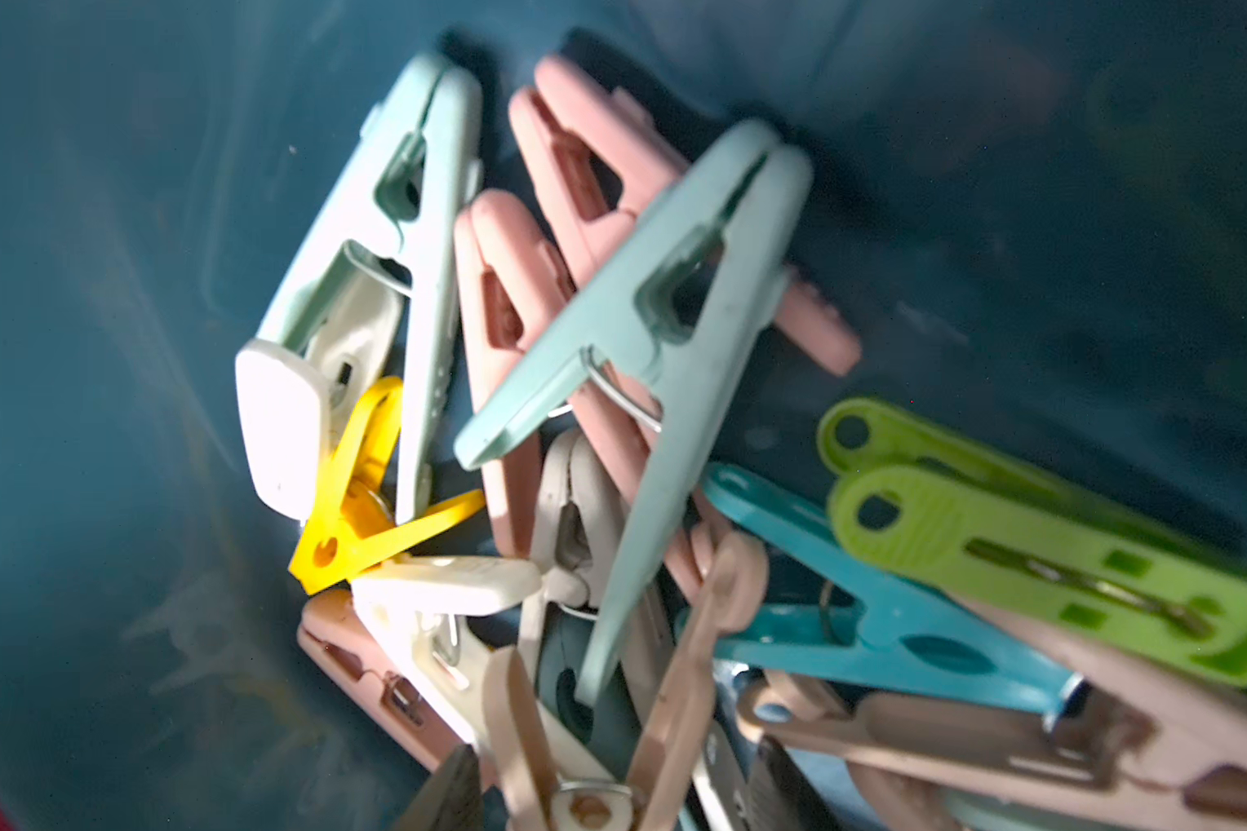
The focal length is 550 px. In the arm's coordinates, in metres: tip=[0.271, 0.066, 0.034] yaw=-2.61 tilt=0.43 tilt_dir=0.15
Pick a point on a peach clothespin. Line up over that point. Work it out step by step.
Peach clothespin: pixel (591, 815)
Going straight down, the gripper lands at: (613, 773)
Gap right in the picture ≈ -0.001 m
Gap up in the picture ≈ -0.002 m
Picture right, in the arm's axes = (cos(yaw), sin(yaw)) = (cos(-2.61), sin(-2.61)) = (-0.862, -0.507)
Picture up, in the arm's axes = (-sin(yaw), cos(yaw)) = (0.507, -0.862)
Move = gap right · picture right + gap up · picture up = -0.001 · (-0.862, -0.507) + (-0.002) · (0.507, -0.862) = (0.000, 0.002) m
Target = tip + move = (0.271, 0.066) + (0.000, 0.002) = (0.271, 0.068) m
Length of the move = √(0.000² + 0.002²) = 0.002 m
Already lined up (within 0.02 m)? 0.002 < 0.02, so yes
